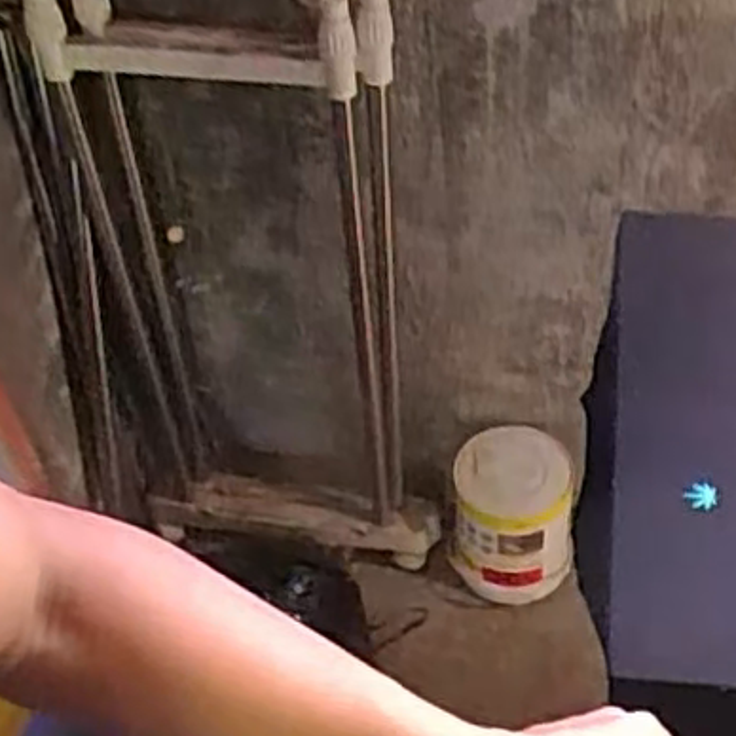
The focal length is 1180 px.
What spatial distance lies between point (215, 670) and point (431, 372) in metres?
1.197

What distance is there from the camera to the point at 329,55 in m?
1.218

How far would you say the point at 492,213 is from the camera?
1.443 m

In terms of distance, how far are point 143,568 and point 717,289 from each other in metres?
0.534

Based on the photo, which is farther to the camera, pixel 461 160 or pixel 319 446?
pixel 319 446

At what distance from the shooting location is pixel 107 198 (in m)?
1.416

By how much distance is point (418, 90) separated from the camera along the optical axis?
4.380ft

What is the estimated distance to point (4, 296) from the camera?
1428 mm

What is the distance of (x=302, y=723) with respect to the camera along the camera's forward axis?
20.15 inches

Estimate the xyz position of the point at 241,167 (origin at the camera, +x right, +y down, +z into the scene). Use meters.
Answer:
(-0.142, -0.230, 1.409)

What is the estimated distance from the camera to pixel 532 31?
50.29 inches

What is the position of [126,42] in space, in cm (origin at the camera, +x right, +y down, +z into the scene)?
(-24.1, -32.7, 125.6)

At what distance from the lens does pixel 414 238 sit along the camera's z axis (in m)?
1.504

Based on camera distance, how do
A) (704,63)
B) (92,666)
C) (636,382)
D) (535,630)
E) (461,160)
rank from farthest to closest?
(535,630) → (461,160) → (704,63) → (636,382) → (92,666)

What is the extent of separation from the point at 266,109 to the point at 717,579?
0.798 m

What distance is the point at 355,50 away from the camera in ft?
3.986

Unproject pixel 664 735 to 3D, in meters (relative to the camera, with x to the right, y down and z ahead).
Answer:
(0.144, 0.178, 0.554)

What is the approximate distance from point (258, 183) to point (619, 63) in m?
0.438

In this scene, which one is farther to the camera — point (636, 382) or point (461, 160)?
point (461, 160)

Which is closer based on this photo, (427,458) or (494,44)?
(494,44)

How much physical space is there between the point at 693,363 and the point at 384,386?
89.3 centimetres

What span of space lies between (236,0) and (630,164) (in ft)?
1.563

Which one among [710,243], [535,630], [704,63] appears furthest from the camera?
[535,630]
